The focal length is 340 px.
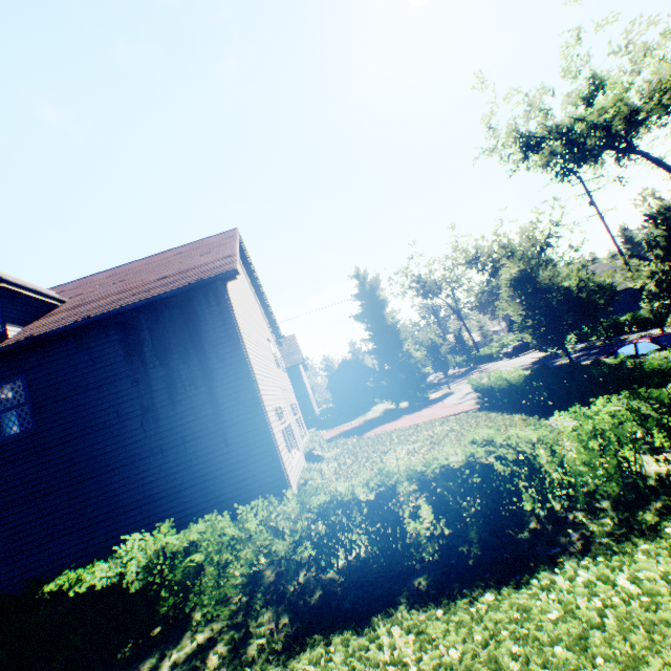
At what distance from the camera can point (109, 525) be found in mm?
8945

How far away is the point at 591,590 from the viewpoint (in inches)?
152

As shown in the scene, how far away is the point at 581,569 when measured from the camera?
4254 mm

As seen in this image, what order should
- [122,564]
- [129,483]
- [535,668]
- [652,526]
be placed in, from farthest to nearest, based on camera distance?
[129,483]
[122,564]
[652,526]
[535,668]

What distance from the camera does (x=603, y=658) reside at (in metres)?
3.05

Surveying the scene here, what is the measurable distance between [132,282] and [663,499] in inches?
585

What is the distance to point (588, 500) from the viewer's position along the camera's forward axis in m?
5.59

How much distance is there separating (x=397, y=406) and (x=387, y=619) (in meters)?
29.1

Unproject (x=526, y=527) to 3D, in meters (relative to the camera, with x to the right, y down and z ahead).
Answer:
(3.08, 3.10, 5.40)

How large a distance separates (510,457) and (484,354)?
164ft

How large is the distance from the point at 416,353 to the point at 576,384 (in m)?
18.8

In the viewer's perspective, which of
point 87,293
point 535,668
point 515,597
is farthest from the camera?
point 87,293

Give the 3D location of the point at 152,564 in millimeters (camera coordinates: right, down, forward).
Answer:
(-3174, 3974, 5820)

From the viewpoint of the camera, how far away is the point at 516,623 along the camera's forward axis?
12.1 feet

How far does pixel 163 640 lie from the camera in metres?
5.05

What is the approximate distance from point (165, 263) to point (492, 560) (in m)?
13.8

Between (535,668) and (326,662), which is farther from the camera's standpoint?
(326,662)

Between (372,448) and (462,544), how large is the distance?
8917mm

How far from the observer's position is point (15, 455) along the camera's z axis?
362 inches

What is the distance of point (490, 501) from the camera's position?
18.1 ft

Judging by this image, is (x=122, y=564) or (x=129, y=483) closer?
(x=122, y=564)

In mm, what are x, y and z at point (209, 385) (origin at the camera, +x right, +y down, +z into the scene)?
(-3636, 1433, 9656)

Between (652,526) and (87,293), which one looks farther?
(87,293)
